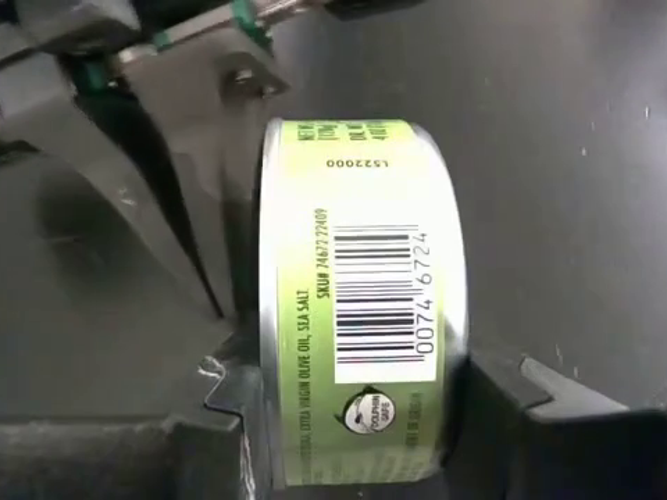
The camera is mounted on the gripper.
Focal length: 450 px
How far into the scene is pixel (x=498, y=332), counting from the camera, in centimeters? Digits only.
15.0
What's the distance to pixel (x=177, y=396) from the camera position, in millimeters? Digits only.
63
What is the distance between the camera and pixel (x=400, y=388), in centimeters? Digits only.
7.1
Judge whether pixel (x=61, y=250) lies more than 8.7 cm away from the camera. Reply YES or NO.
YES
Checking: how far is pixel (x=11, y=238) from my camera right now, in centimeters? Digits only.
17.8
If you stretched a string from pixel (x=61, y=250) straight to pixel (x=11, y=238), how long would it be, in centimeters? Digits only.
2.5
